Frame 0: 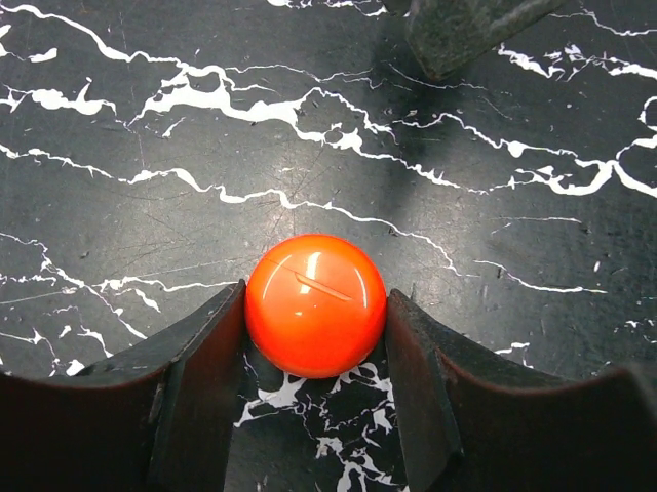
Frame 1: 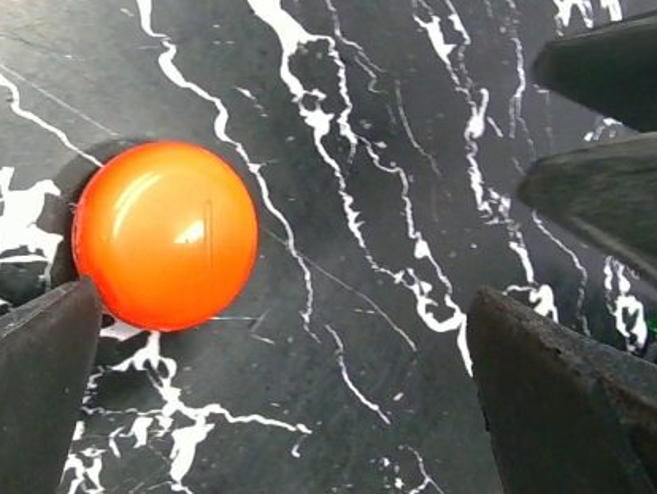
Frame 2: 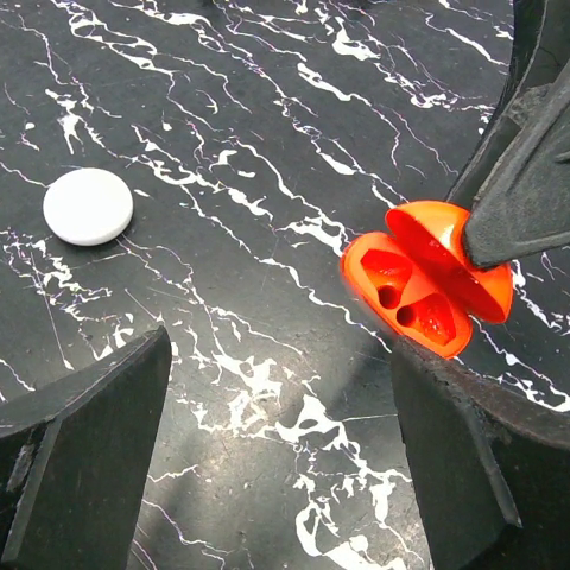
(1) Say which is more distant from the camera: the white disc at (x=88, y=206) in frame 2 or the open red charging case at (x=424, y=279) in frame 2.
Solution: white disc
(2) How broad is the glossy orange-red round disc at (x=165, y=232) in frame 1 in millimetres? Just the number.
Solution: 49
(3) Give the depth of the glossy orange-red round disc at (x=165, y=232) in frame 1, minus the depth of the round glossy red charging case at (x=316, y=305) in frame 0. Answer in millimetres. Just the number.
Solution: 24
